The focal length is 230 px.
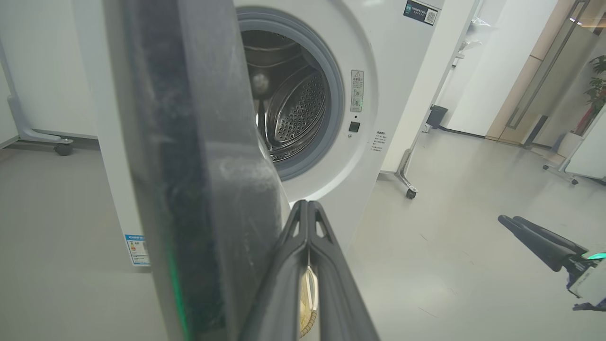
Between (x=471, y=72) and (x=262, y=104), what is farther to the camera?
(x=471, y=72)

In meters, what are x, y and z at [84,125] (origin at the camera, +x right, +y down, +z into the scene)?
(-0.907, -0.161, 0.942)

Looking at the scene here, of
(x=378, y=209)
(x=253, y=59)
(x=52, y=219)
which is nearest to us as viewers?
(x=253, y=59)

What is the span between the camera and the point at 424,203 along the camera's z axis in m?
1.24

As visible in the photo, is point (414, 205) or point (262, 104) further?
point (414, 205)

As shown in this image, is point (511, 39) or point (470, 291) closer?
point (470, 291)

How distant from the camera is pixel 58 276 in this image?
52.8 centimetres

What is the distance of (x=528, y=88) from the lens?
11.035 feet

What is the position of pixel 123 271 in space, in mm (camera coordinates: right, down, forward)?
(-455, 271, 580)

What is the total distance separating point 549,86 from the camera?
3373mm

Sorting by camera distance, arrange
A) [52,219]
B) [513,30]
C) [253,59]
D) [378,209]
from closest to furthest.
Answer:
[253,59]
[52,219]
[378,209]
[513,30]

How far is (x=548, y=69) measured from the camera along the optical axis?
324.9 cm

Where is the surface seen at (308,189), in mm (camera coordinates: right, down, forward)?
(14, 60, 561)

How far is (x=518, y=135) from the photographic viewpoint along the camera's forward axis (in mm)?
3713

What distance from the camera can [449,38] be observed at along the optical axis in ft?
3.34

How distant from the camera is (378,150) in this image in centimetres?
51.6

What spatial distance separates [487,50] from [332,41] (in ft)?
12.39

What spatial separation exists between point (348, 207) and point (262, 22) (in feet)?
1.43

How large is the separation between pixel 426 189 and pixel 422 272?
0.71 metres

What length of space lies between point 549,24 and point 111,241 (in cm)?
495.9

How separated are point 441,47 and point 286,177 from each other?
99.7 centimetres

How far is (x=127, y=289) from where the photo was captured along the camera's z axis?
21.35 inches

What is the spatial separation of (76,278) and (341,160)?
68.8 cm
